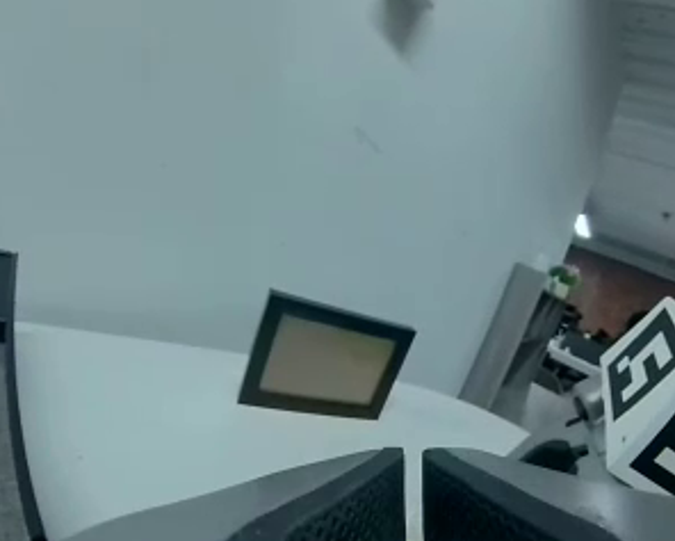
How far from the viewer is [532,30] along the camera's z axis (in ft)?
2.323

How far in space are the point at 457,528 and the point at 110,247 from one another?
385 mm

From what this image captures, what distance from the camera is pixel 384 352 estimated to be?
1.125ft

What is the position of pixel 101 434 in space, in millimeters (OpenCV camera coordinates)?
(-167, 110, 210)

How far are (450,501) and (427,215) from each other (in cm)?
65.5

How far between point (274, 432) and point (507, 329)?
1.134 m

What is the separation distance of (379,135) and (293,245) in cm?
22.2

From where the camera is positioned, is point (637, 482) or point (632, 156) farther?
point (632, 156)

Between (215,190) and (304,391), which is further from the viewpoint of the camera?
(215,190)

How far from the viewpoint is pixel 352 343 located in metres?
0.330

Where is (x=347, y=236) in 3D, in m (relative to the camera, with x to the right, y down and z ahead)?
(0.016, -0.056, 0.562)

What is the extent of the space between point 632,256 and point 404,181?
15.748 feet

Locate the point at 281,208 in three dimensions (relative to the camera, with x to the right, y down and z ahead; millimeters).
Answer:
(-75, -82, 463)

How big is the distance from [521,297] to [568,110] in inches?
29.95

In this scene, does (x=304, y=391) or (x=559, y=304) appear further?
(x=559, y=304)

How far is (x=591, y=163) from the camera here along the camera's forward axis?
160.5 centimetres

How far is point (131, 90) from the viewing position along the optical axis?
0.299 metres

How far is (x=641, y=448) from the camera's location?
0.325ft

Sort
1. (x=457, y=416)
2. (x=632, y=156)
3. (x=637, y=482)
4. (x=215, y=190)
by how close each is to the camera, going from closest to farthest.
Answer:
1. (x=637, y=482)
2. (x=215, y=190)
3. (x=457, y=416)
4. (x=632, y=156)

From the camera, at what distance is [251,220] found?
44.1cm

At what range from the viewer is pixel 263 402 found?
0.317 meters

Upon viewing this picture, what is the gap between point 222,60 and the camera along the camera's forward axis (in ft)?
1.121

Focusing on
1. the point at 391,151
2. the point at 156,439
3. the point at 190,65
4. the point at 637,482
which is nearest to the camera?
the point at 637,482
